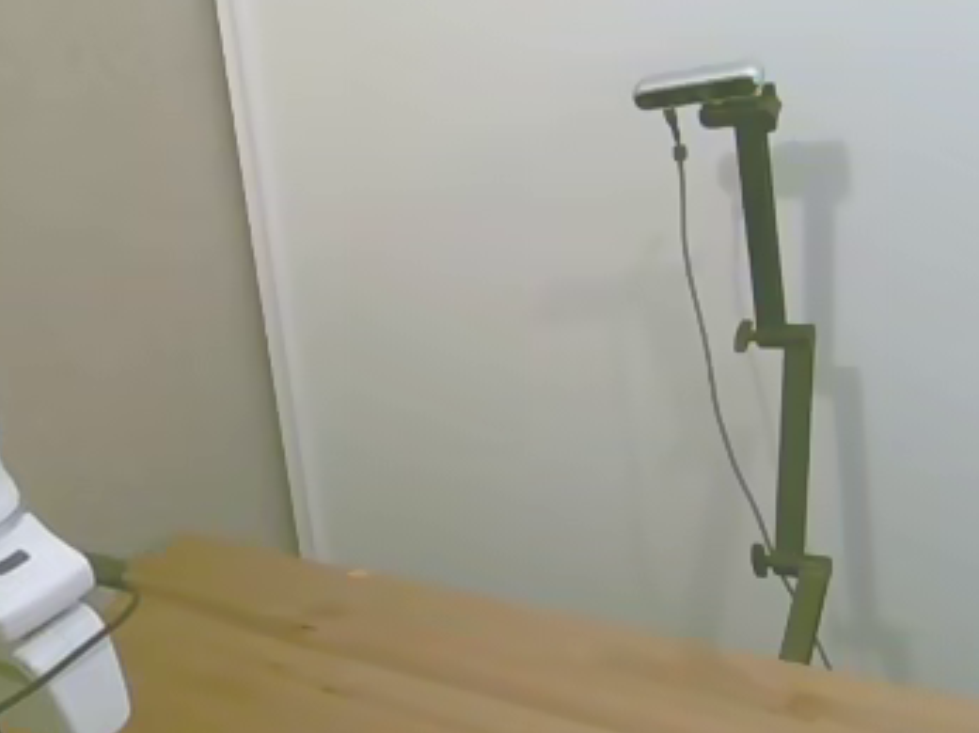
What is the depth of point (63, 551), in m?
0.619
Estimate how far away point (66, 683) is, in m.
0.592
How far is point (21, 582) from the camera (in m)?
0.594
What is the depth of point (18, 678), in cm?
62.0
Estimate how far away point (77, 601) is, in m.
0.611
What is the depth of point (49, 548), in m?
0.620
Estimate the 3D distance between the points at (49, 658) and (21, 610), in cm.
3.0
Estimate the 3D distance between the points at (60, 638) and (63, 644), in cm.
0.3
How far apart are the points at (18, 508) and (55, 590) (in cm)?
6.3
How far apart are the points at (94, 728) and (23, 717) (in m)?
0.056
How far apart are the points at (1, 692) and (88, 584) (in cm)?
9.2
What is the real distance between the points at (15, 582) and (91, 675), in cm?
6.5
